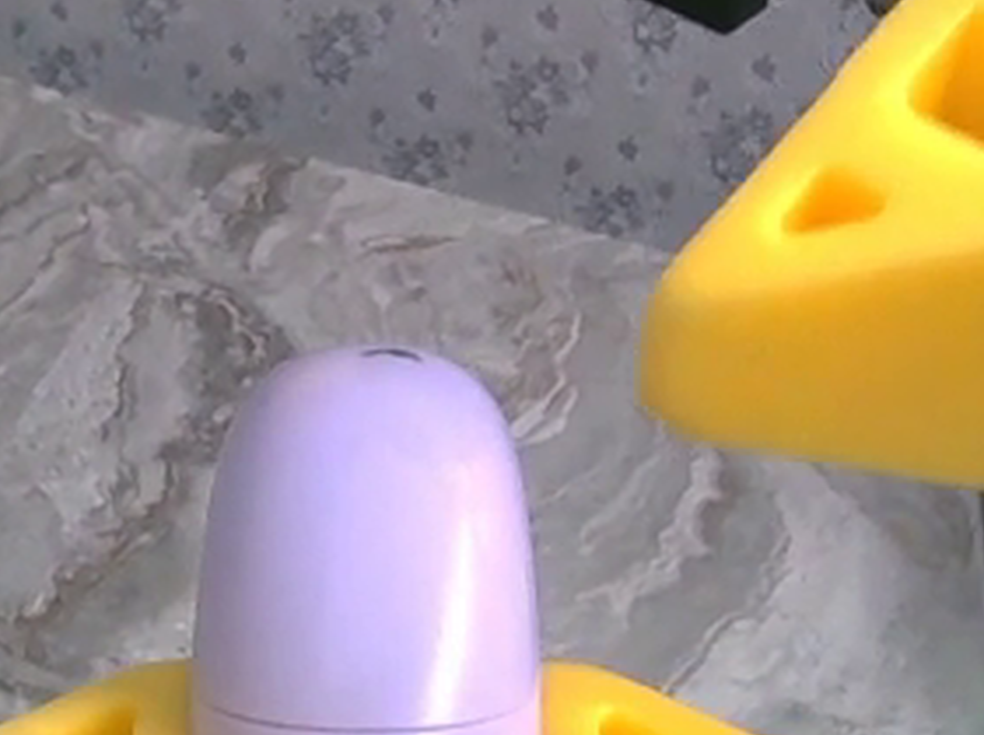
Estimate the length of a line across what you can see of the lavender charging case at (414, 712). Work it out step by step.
Actual size ≈ 1.9 cm
Endpoints: (194, 712), (541, 712)
Size in pixels = 541 − 194 = 347 px
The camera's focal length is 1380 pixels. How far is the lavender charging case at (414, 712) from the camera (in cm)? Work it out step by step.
Depth = focal length × actual size / size in pixels = 1380 × 1.9 / 347 = 7.6 cm
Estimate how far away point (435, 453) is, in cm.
7.6
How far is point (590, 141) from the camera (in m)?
0.782
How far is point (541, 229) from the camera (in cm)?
71.9
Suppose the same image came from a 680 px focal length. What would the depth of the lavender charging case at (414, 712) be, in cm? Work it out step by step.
Depth = focal length × actual size / size in pixels = 680 × 1.9 / 347 = 3.7 cm
